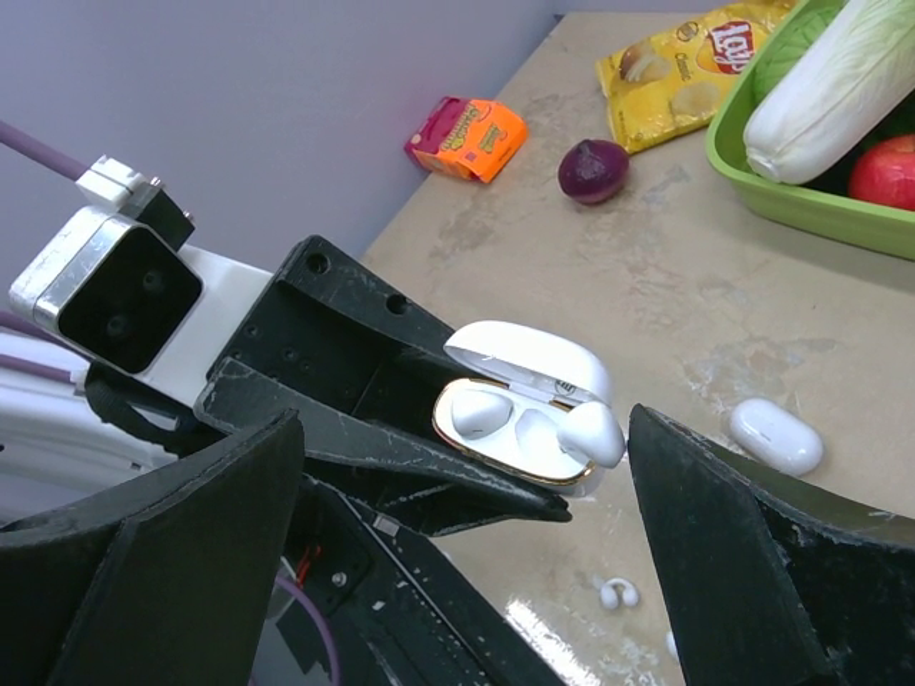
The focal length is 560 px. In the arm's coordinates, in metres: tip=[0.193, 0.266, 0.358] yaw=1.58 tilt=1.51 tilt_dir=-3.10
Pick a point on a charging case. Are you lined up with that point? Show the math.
Charging case: at (545, 372)
Going straight down, the gripper lands at: (497, 448)
Gap right in the image ≈ 0.021 m
Gap up in the image ≈ 0.012 m
Image right, in the arm's axes = (cos(yaw), sin(yaw)) = (cos(1.58), sin(1.58)) = (-0.009, 1.000)
Image up, in the arm's axes = (-sin(yaw), cos(yaw)) = (-1.000, -0.009)
Move = gap right × image right + gap up × image up = 0.021 × (-0.009, 1.000) + 0.012 × (-1.000, -0.009) = (-0.012, 0.021) m
Goal = tip + move = (0.193, 0.266) + (-0.012, 0.021) = (0.181, 0.287) m
Length of the move = √((-0.012)² + 0.021²) = 0.024 m
Lined up (within 0.02 m)? 0.024 ≥ 0.02, so no
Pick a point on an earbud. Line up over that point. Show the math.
Earbud: at (589, 435)
Going straight down, the gripper lands at: (497, 448)
Gap right in the image ≈ 0.029 m
Gap up in the image ≈ -0.005 m (as if seen from straight overhead; perspective puts the point's pixel above the landing spot)
Image right, in the arm's axes = (cos(yaw), sin(yaw)) = (cos(1.58), sin(1.58)) = (-0.009, 1.000)
Image up, in the arm's axes = (-sin(yaw), cos(yaw)) = (-1.000, -0.009)
Move = gap right × image right + gap up × image up = 0.029 × (-0.009, 1.000) + (-0.005) × (-1.000, -0.009) = (0.005, 0.029) m
Goal = tip + move = (0.193, 0.266) + (0.005, 0.029) = (0.198, 0.295) m
Length of the move = √(0.005² + 0.029²) = 0.029 m
Lined up before the move (within 0.02 m)? 0.029 ≥ 0.02, so no
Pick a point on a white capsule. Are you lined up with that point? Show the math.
White capsule: at (767, 432)
Going straight down, the gripper lands at: (497, 448)
Gap right in the image ≈ 0.077 m
Gap up in the image ≈ 0.120 m
Image right, in the arm's axes = (cos(yaw), sin(yaw)) = (cos(1.58), sin(1.58)) = (-0.009, 1.000)
Image up, in the arm's axes = (-sin(yaw), cos(yaw)) = (-1.000, -0.009)
Move = gap right × image right + gap up × image up = 0.077 × (-0.009, 1.000) + 0.120 × (-1.000, -0.009) = (-0.121, 0.076) m
Goal = tip + move = (0.193, 0.266) + (-0.121, 0.076) = (0.072, 0.342) m
Length of the move = √((-0.121)² + 0.076²) = 0.143 m
Lined up (within 0.02 m)? 0.143 ≥ 0.02, so no
